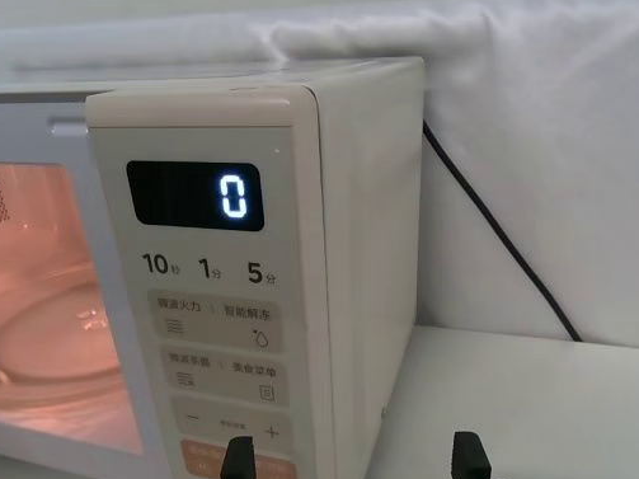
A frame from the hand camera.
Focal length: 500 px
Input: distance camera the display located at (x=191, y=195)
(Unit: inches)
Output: The camera is 6.8 inches from the display located at (x=191, y=195).
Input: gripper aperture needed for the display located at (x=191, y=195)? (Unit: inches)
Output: The display located at (x=191, y=195): about 0.9 inches.
